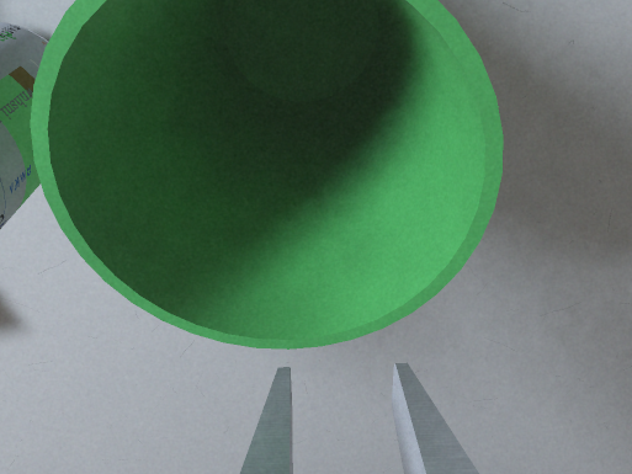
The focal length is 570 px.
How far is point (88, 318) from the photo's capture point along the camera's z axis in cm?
28.1

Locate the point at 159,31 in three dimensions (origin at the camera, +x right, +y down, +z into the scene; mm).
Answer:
(-38, -50, 136)

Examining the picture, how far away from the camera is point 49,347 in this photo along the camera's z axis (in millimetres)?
294

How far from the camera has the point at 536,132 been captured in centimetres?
21.6

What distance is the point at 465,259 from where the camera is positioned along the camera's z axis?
0.11 meters

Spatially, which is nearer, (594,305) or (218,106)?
(218,106)

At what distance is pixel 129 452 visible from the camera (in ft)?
1.13

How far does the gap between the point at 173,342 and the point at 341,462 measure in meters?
0.13

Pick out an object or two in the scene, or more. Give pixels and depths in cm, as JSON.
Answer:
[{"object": "cup", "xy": [266, 139], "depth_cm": 18.6}]

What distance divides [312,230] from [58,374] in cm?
22.0

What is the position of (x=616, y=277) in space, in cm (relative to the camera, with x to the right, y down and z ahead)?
(13.4, 1.8, 25.4)

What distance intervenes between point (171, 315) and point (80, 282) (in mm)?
165

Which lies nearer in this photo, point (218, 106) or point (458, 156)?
point (458, 156)

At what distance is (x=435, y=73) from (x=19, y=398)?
303mm

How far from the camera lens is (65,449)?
0.34 m

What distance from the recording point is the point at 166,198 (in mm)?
141

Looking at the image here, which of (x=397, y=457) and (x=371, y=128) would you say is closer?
(x=371, y=128)

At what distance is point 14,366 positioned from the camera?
303 mm
